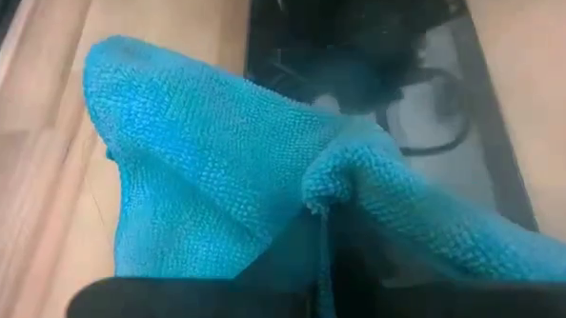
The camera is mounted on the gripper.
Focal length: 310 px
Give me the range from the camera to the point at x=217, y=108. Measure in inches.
4.7 inches.
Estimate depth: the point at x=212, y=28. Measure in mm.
166 millimetres.
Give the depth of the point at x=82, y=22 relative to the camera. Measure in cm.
18.4 centimetres.
